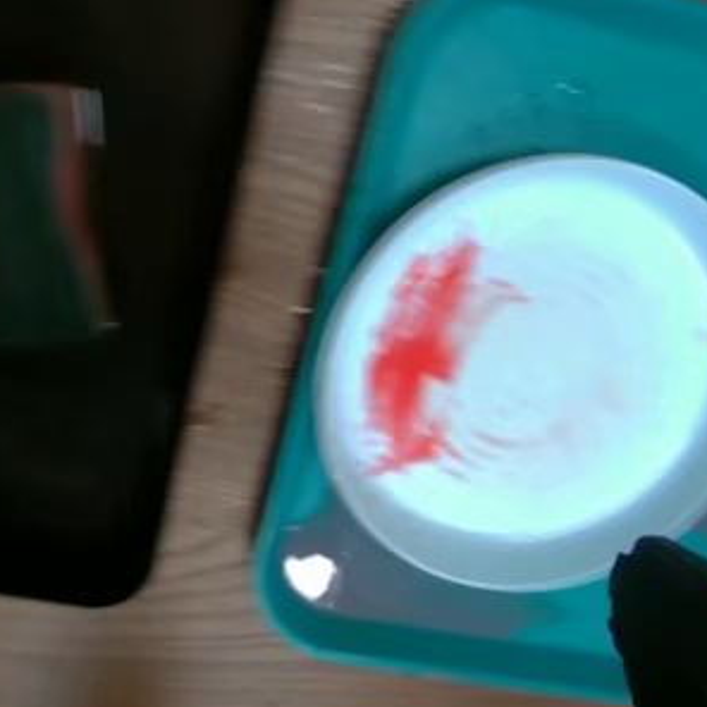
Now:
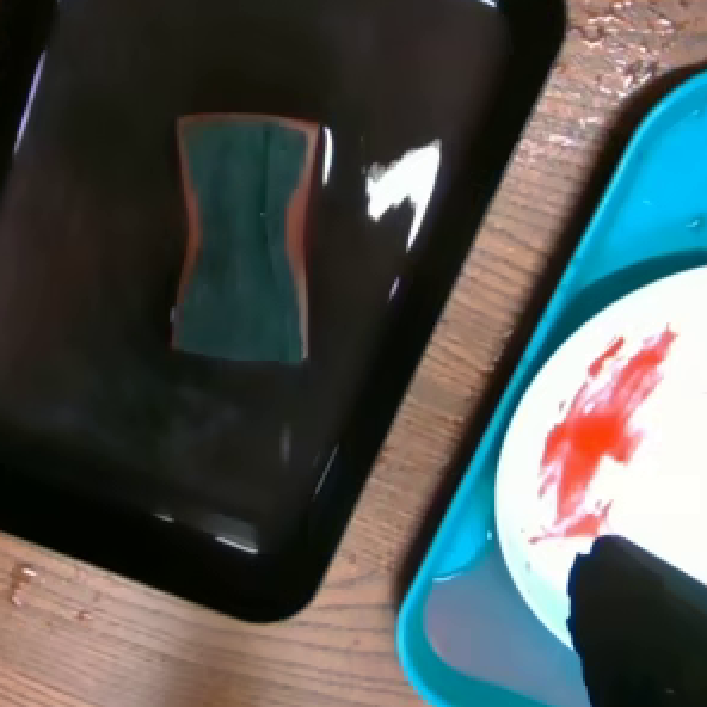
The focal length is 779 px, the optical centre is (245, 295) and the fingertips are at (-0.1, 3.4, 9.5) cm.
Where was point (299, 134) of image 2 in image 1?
[47, 101]
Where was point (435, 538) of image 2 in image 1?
[274, 488]
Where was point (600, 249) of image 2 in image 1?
[387, 172]
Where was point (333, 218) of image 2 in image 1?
[110, 180]
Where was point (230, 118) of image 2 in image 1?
out of view
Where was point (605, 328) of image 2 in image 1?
[404, 250]
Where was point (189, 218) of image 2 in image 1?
out of view
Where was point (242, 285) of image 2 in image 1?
[20, 267]
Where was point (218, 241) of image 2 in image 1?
out of view
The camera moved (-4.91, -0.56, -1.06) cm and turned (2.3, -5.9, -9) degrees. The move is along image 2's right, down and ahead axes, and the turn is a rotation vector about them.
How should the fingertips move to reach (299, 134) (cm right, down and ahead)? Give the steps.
In image 1: (47, 101)
Lens distortion: small
With the camera's turn undone = (47, 101) rotated by (-2.3, 5.9, 9) degrees = (161, 116)
Parallax in x = 161 - 299 = -138 px
Pixels from centre = 161 - 245 = -84 px
Depth = (focal length × move right - pixels from centre × move ahead) / parallax = (779 × (-4.91) - (-84) × (-1.06)) / (-138) = (-3824.89 - 89.04) / (-138) = -3913.93 / (-138) = 28.4 cm
Right of the camera = (x - centre x) × depth / focal length = (299 - 245) × 28.4 / 779 = 2.0 cm
Down from the camera = (y - centre y) × depth / focal length = (134 - 295) × 28.4 / 779 = -5.9 cm
From the fingertips = (right, down, depth) - fingertips = (2.0, -5.9, 28.4) - (-0.1, 3.4, 9.5) = (2.1, -9.3, 18.9) cm
Between the fingers? no
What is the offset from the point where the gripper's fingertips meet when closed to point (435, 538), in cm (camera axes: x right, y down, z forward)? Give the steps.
In image 1: (274, 488)
Lens distortion: small
With the camera's turn undone = (274, 488) rotated by (-2.3, 5.9, 9) degrees = (322, 532)
Parallax in x = 322 - 435 = -113 px
Pixels from centre = 322 - 245 = 77 px
Depth = (focal length × move right - pixels from centre × move ahead) / parallax = (779 × (-4.91) - 77 × (-1.06)) / (-113) = (-3824.89 - (-81.62)) / (-113) = -3743.27 / (-113) = 33.1 cm
Right of the camera = (x - centre x) × depth / focal length = (435 - 245) × 33.1 / 779 = 8.1 cm
Down from the camera = (y - centre y) × depth / focal length = (538 - 295) × 33.1 / 779 = 10.3 cm
From the fingertips = (right, down, depth) - fingertips = (8.1, 10.3, 33.1) - (-0.1, 3.4, 9.5) = (8.2, 6.9, 23.6) cm
Between the fingers? no
